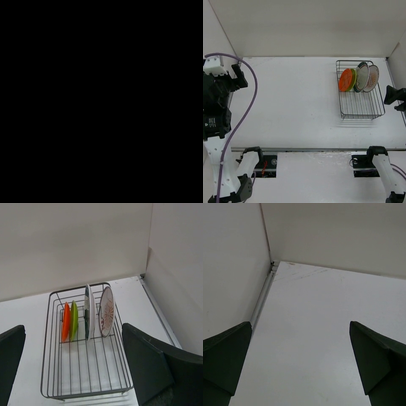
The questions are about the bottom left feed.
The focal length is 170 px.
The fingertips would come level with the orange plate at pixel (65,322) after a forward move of 231 millimetres.
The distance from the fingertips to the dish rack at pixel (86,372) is 448 millimetres.
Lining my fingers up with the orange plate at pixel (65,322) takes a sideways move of 38 millimetres left.
